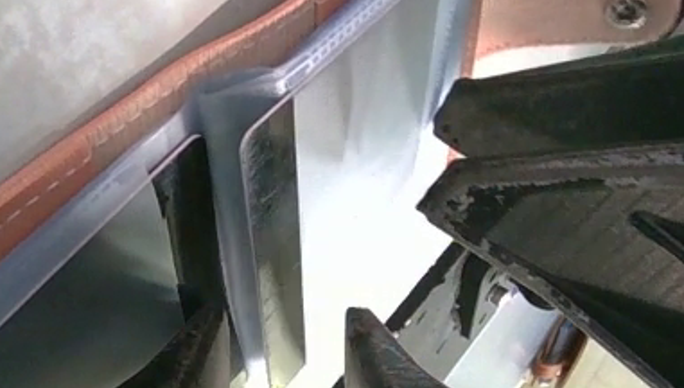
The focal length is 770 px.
The distance between the lens and the spot at pixel 440,38 is 0.163 metres.
distance from the spot at pixel 171,45 to the spot at pixel 672,191 is roughly 0.088 metres
Going straight from the spot at pixel 605,255 to the spot at pixel 440,38 covers 0.055 metres.
From the viewpoint of this photo, the spot at pixel 70,141 is 0.097 metres away.
The segment joining the spot at pixel 198,27 and the spot at pixel 70,141 has a length of 0.025 metres.
From where the picture was taken, the spot at pixel 672,191 is about 0.136 metres away.
The spot at pixel 171,45 is at a depth of 0.106 metres.
The spot at pixel 198,27 appears at a camera distance of 0.108 metres.
